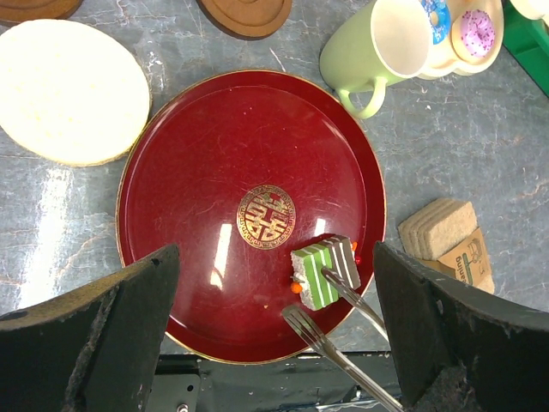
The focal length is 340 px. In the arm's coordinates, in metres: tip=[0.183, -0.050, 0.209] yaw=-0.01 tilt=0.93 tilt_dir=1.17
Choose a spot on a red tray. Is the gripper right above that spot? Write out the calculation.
Red tray: pixel (252, 166)
Spot straight below the gripper: (184, 222)
Offset right in the picture ≈ 0.072 m
Offset up in the picture ≈ 0.057 m
Picture right, in the arm's axes = (cos(yaw), sin(yaw)) = (cos(-0.01), sin(-0.01)) = (1.000, -0.010)
Picture up, in the arm's axes = (-sin(yaw), cos(yaw)) = (0.010, 1.000)
Move = offset right × picture right + offset up × picture up = 0.072 × (1.000, -0.010) + 0.057 × (0.010, 1.000) = (0.073, 0.056) m
Goal = tip + move = (0.183, -0.050) + (0.073, 0.056) = (0.256, 0.006) m
Distance to move = √(0.073² + 0.056²) = 0.092 m
Lined up (within 0.02 m)? 0.092 ≥ 0.02, so no
